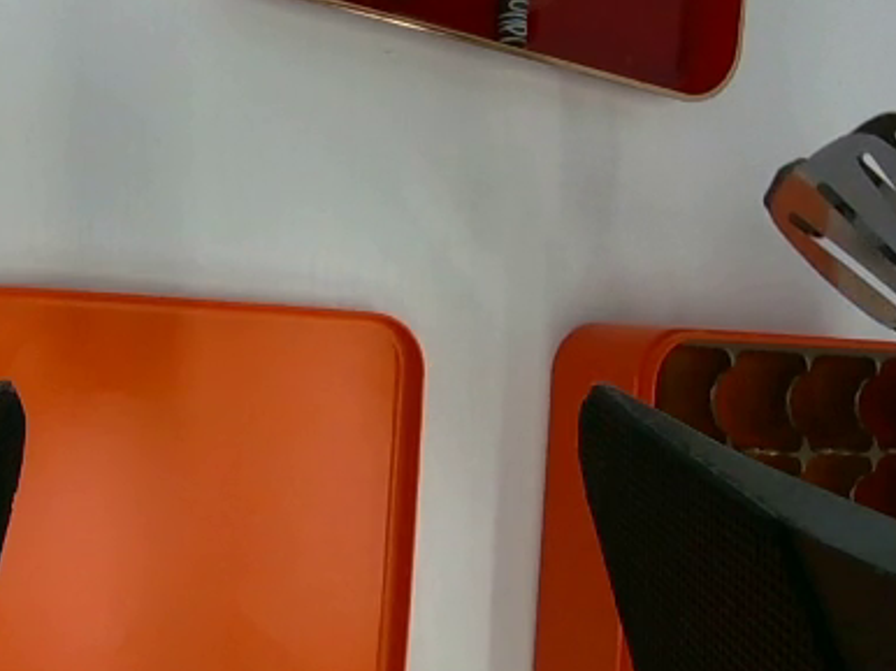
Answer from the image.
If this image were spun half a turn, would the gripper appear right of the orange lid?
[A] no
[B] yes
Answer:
[A] no
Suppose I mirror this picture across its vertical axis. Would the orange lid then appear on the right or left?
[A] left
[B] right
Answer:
[B] right
